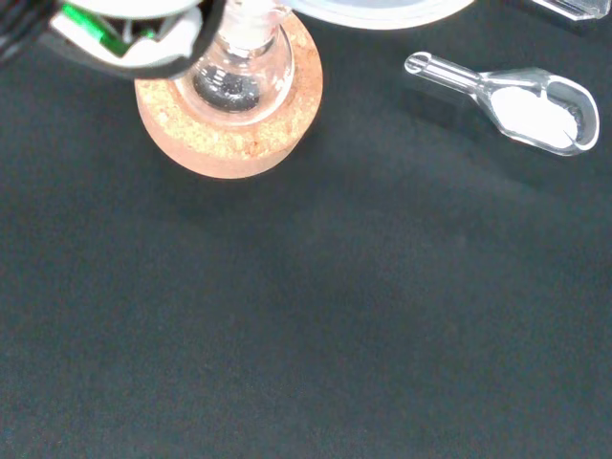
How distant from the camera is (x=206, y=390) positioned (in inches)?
9.66

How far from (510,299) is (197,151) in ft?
0.55

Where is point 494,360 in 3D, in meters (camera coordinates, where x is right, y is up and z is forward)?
(0.089, -0.062, 0.282)

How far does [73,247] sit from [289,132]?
10.1 cm

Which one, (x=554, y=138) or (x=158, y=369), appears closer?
(x=158, y=369)

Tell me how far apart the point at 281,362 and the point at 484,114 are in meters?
0.16

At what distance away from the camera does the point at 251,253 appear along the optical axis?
0.855 ft

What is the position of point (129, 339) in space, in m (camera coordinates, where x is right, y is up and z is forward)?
(-0.074, -0.045, 0.241)

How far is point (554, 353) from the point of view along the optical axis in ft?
0.95

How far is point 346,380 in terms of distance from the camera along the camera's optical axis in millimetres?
261

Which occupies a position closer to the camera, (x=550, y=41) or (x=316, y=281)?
(x=316, y=281)

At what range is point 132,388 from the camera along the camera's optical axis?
0.782 feet

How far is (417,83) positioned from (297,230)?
0.10 metres

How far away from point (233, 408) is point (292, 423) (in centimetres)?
2.6

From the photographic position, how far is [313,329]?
262mm

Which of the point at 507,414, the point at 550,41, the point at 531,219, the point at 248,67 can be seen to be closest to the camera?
the point at 248,67

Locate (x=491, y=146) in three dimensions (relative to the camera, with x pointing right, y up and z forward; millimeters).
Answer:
(94, 43, 303)

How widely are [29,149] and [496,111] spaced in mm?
220

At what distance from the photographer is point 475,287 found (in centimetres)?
28.6

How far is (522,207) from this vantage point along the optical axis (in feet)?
0.99

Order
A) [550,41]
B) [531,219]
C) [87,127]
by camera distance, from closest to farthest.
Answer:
[87,127] → [531,219] → [550,41]

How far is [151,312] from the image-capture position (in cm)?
24.5

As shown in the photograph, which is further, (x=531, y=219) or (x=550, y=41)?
(x=550, y=41)
